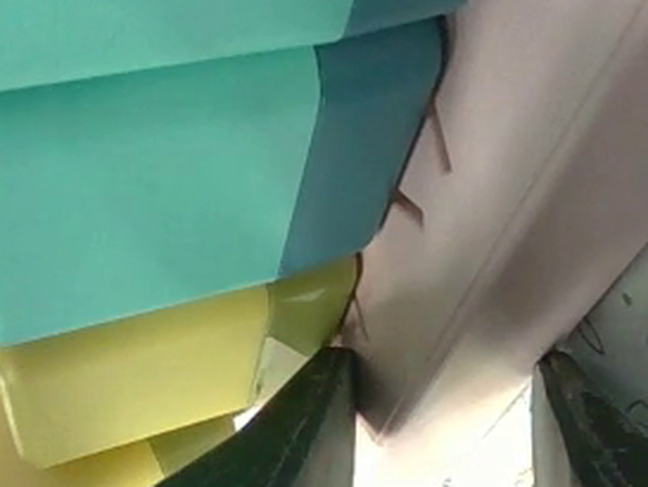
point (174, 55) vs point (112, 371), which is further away Point (112, 371)
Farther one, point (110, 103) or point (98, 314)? Point (98, 314)
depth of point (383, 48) 9.3 centimetres
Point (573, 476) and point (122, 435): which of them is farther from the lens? Point (122, 435)
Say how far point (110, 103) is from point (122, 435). 7.0 centimetres
